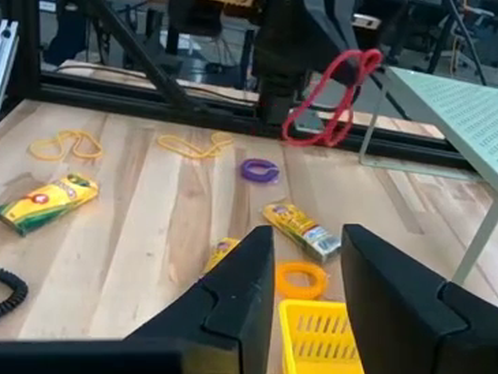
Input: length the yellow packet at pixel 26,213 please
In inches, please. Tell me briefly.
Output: Probably 3.7 inches.
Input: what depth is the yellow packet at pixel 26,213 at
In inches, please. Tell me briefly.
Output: Depth: 15.6 inches.
